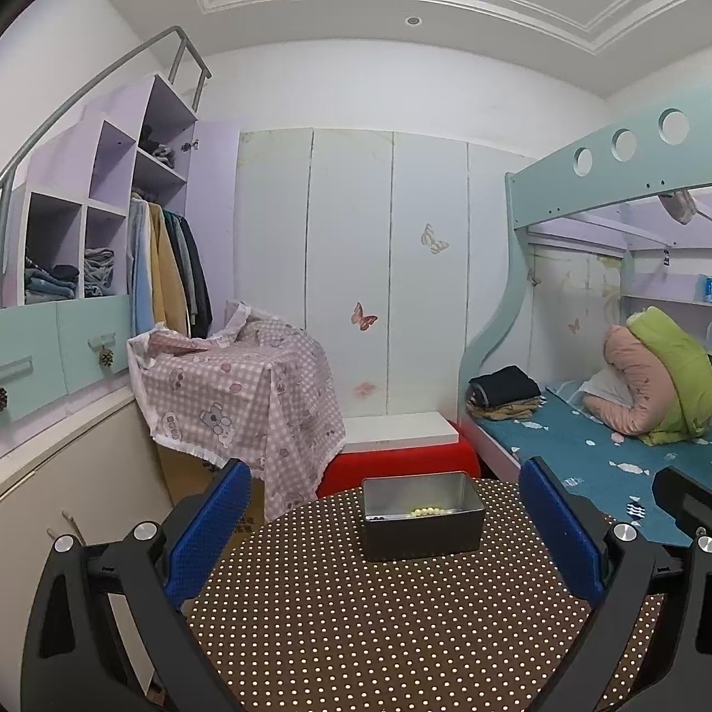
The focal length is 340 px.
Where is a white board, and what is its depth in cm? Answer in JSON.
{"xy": [351, 169], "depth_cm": 144.9}
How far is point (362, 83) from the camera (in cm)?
134.0
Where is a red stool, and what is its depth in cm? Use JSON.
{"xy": [345, 473], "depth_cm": 135.4}
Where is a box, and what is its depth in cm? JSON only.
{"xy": [393, 535], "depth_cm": 35.5}
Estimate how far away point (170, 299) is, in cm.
101.6
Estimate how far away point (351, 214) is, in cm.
150.1
